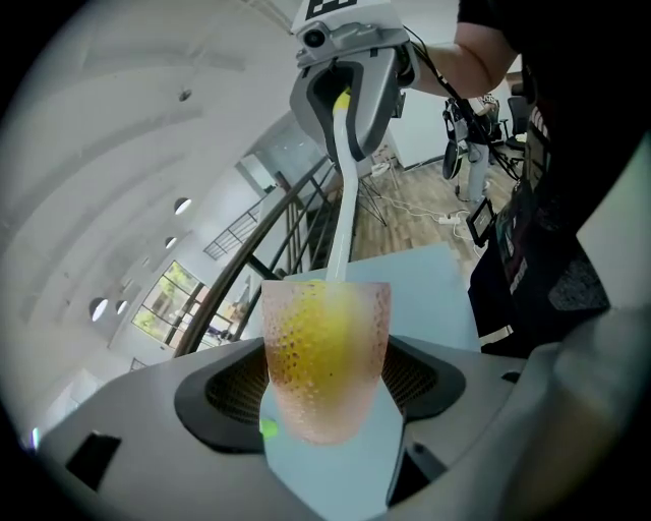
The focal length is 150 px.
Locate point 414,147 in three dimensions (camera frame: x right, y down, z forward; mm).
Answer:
(1832, -2325, 2429)

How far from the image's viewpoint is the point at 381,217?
2.03 meters

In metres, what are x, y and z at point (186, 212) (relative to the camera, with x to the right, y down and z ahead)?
(-5.389, -1.940, 4.698)

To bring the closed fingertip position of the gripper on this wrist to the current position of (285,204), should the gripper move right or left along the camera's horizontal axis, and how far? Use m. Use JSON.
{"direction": "left", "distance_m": 0.334}

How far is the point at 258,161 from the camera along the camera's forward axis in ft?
14.62

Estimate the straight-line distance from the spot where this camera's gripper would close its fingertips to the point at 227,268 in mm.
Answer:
814

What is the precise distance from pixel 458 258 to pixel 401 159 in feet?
8.86

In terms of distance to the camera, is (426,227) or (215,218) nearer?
(426,227)

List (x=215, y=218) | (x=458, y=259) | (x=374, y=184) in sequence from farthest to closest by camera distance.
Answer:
(x=215, y=218) > (x=374, y=184) > (x=458, y=259)

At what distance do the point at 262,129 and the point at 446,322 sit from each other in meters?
4.20

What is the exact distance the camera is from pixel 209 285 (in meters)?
6.22

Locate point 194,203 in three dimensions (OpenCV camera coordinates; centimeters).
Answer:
(-462.7, -209.9, 435.9)

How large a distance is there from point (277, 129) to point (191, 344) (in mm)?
5435

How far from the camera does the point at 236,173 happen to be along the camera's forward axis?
11.640ft

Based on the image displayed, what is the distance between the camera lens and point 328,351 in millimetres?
60

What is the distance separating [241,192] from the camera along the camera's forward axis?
4.03 meters

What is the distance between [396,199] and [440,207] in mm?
772

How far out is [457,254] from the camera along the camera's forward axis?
3.749ft

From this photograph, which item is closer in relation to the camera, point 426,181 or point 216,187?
point 426,181

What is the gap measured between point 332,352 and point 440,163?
12.505 ft

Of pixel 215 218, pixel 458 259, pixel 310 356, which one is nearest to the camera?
pixel 310 356

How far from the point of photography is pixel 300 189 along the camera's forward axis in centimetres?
150.6

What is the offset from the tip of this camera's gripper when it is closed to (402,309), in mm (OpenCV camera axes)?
(223, 90, 305)

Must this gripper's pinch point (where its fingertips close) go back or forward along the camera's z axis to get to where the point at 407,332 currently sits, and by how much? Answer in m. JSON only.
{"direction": "forward", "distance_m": 0.256}

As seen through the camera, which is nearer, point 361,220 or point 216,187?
point 361,220

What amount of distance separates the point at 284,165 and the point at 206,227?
3.92 metres

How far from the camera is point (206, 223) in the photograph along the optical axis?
16.741ft
